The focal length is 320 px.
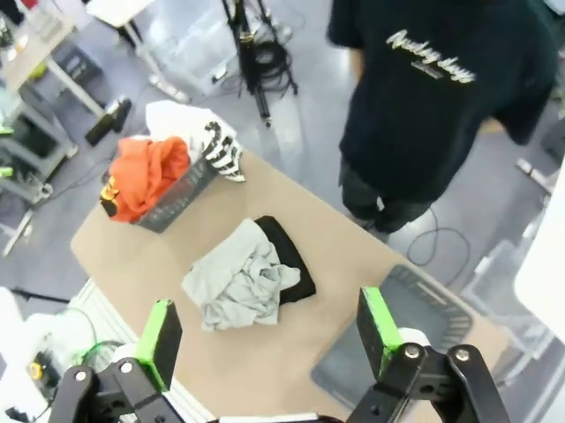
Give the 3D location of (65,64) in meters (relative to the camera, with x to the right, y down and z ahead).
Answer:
(-1.866, -1.345, 2.068)

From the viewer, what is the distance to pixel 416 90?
481mm

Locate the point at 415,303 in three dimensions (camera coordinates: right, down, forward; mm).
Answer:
(311, 194, 695)

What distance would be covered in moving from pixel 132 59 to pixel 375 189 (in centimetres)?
258.8

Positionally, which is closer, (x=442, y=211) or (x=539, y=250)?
(x=539, y=250)

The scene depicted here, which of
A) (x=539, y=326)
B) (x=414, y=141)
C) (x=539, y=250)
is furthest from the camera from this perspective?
(x=539, y=326)

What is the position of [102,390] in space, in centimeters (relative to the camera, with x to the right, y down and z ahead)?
(-6.2, 5.8, 8.7)

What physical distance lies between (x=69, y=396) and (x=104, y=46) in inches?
141.20

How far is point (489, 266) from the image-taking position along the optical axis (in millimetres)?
1375

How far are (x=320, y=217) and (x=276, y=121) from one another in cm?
130.8

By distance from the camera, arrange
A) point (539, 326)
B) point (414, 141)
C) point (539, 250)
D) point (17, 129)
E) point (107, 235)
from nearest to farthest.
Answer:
point (414, 141) < point (539, 250) < point (107, 235) < point (539, 326) < point (17, 129)

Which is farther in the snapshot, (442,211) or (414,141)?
(442,211)

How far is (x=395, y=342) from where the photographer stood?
100 mm

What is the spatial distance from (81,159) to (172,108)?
1.810 m

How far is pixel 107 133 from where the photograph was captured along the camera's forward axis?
2143mm

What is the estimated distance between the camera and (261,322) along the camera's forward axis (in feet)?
2.251

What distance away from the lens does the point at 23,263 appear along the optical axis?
1.929 metres

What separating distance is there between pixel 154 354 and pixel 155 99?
2.459m

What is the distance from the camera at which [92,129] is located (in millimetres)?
2101

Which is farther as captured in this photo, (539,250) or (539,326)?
(539,326)

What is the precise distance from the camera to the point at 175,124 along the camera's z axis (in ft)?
2.642

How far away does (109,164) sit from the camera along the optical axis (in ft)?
6.695

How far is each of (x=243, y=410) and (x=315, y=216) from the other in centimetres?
51.9
